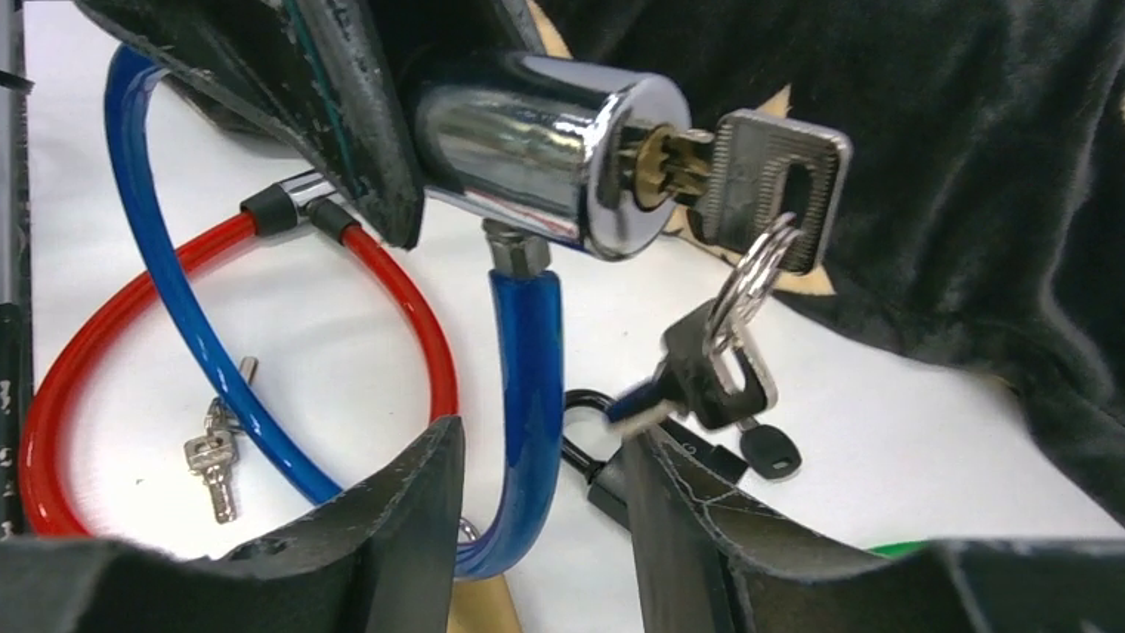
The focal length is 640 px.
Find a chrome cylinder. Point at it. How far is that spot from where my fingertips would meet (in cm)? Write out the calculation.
Where the fingertips would meet: at (544, 426), depth ≈ 15.0 cm
Chrome cylinder: at (525, 122), depth ≈ 8.9 cm
Ahead = object depth − fingertip depth = 8.9 − 15.0 = -6.1 cm
Right of the fingertips ≈ -0.2 cm
Down from the fingertips ≈ -4.9 cm
Total distance = √(ahead² + right² + down²) = √((-6.1)² + (-0.2)² + (-4.9)²) = 7.8 cm
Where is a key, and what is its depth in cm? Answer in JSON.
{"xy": [212, 448], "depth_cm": 26.0}
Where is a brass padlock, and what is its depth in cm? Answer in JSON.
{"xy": [482, 632], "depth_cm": 22.4}
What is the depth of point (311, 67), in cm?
9.9
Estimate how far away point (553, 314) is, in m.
0.117
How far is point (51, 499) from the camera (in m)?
0.230
